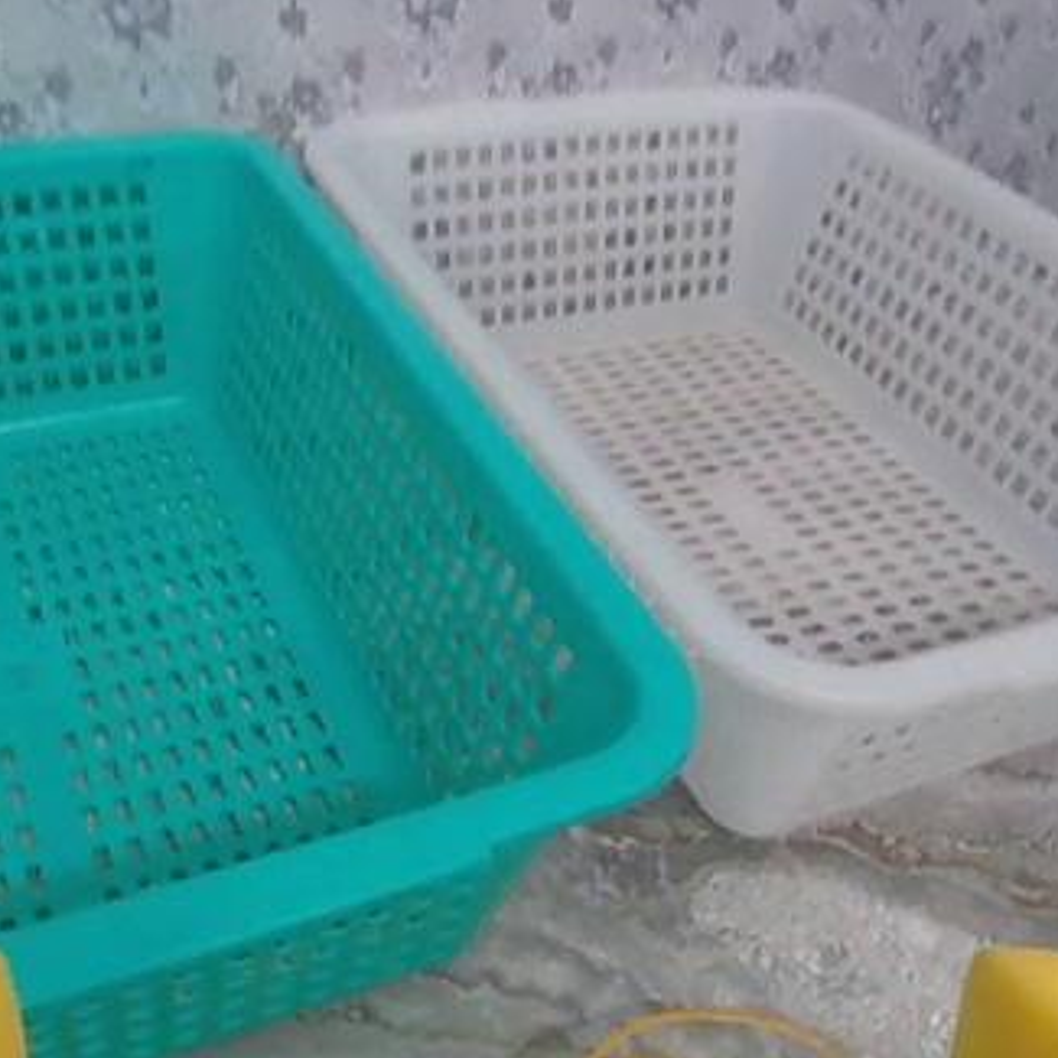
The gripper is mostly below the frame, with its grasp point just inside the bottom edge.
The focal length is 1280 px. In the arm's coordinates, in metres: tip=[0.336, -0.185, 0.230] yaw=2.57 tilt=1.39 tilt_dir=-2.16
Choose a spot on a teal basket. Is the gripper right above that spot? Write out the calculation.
Teal basket: pixel (1, 548)
Where the gripper would land: below the image
Gap right in the image ≈ -0.152 m
Gap up in the image ≈ 0.303 m
Image right, in the arm's axes = (cos(yaw), sin(yaw)) = (cos(2.57), sin(2.57)) = (-0.841, 0.541)
Image up, in the arm's axes = (-sin(yaw), cos(yaw)) = (-0.541, -0.841)
Move = gap right · image right + gap up · image up = -0.152 · (-0.841, 0.541) + 0.303 · (-0.541, -0.841) = (-0.036, -0.337) m
New position = tip + move = (0.336, -0.185) + (-0.036, -0.337) = (0.300, -0.522) m
Distance to move = √((-0.036)² + (-0.337)²) = 0.339 m
Lined up (within 0.02 m)? 0.339 ≥ 0.02, so no
